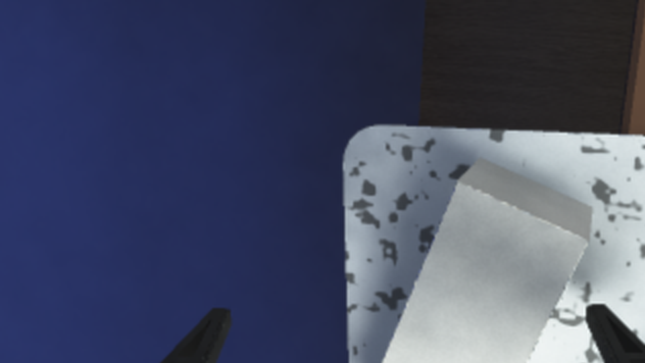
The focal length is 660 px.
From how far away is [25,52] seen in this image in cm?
37.2

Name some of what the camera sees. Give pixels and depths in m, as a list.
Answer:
- block [470, 327]: 0.171 m

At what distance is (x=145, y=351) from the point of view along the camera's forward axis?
0.500 m

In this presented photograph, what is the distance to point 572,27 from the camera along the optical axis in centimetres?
97.9

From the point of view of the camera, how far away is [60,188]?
40.6 cm

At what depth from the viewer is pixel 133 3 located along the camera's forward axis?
1.450 feet

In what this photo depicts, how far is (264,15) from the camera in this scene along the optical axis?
59.6 cm
